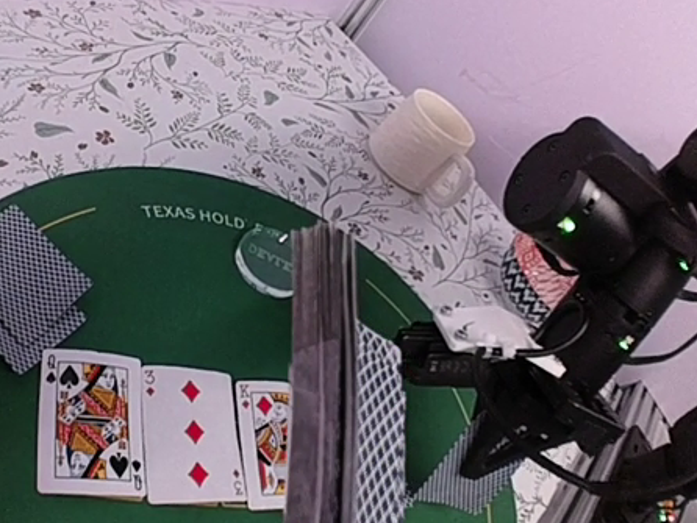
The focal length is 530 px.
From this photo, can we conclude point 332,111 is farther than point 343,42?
No

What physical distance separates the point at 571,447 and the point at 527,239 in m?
0.231

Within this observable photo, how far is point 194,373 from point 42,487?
0.119 meters

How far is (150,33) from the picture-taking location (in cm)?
51.5

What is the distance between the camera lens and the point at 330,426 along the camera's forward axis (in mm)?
82

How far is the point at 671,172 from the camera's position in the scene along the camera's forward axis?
0.274m

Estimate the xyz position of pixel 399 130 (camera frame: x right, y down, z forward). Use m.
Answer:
(0.057, -0.144, 0.573)

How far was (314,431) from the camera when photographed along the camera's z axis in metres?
0.082

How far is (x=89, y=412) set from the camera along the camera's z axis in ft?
0.855

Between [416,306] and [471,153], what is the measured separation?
393 millimetres

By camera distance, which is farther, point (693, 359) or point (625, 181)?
point (693, 359)

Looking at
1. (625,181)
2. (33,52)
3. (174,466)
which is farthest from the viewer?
(33,52)

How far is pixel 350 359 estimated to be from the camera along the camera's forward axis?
8.8 cm

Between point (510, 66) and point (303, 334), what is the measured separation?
73.6 cm

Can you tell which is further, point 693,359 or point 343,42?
point 343,42

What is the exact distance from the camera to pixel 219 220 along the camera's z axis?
1.342 ft

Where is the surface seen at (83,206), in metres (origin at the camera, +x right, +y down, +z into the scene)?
(-0.186, -0.040, 0.342)

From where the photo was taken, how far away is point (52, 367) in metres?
0.264

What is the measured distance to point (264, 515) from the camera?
11.41 inches

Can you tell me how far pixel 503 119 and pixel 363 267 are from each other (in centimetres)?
41.2

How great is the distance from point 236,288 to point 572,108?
550 mm

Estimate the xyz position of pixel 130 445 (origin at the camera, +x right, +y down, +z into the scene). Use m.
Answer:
(-0.120, 0.102, 0.266)

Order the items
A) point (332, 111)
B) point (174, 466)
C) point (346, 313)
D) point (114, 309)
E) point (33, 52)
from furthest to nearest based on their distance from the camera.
point (332, 111) > point (33, 52) > point (114, 309) > point (174, 466) > point (346, 313)
